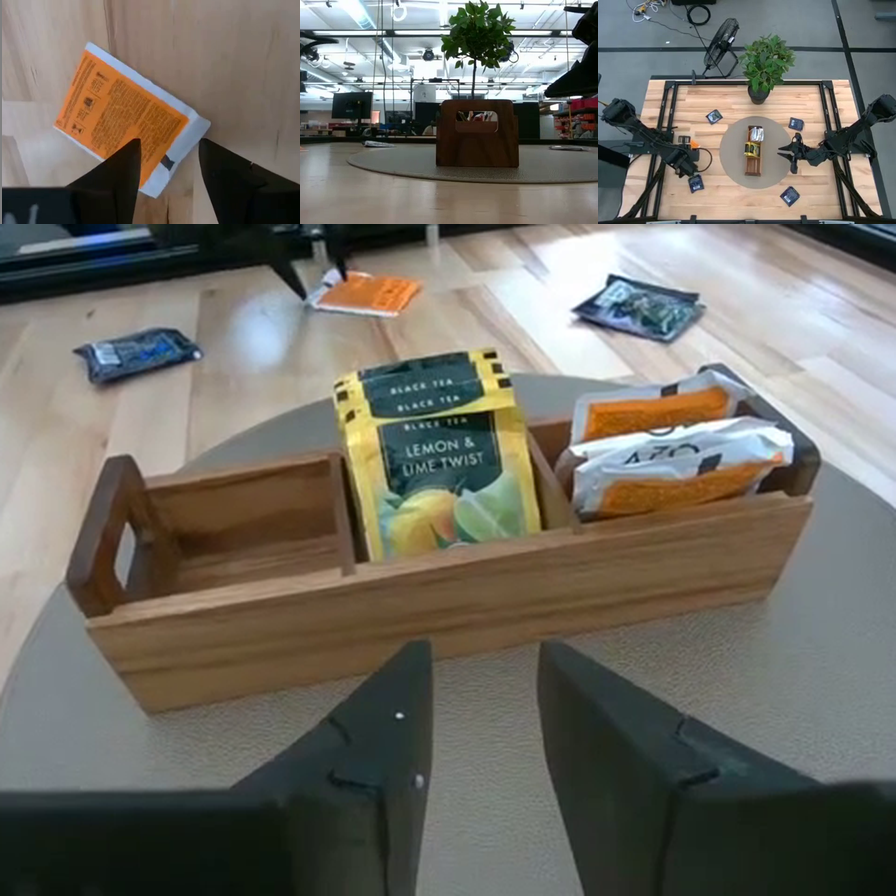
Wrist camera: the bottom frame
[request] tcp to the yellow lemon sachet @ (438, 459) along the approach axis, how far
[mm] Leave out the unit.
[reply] 128
